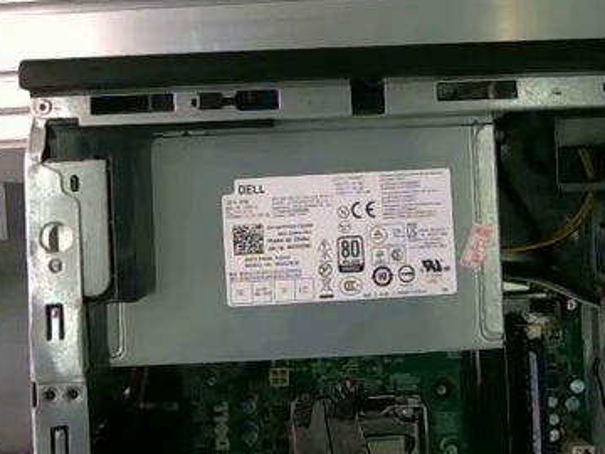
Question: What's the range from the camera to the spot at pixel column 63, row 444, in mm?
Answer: 211 millimeters

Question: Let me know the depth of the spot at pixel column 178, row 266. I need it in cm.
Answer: 22.3 centimeters

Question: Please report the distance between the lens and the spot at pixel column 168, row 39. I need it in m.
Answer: 0.372 meters

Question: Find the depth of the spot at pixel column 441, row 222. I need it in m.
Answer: 0.226 meters

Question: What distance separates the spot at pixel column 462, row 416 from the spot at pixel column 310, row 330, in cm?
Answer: 18.4 centimeters

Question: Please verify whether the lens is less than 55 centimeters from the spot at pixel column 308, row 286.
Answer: yes

